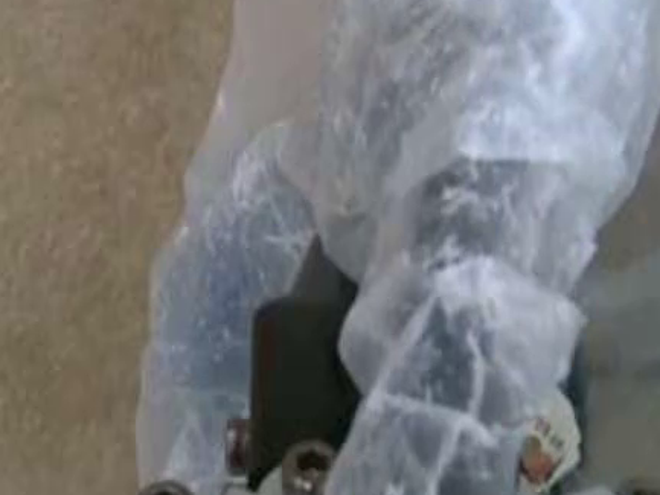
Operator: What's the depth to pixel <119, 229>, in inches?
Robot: 15.8 in
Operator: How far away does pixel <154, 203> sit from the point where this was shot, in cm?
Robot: 40.8 cm
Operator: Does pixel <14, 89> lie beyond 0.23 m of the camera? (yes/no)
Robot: yes
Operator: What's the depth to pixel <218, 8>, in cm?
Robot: 43.0 cm
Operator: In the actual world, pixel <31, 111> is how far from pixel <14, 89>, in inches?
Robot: 0.5 in
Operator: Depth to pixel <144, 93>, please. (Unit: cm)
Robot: 41.6 cm
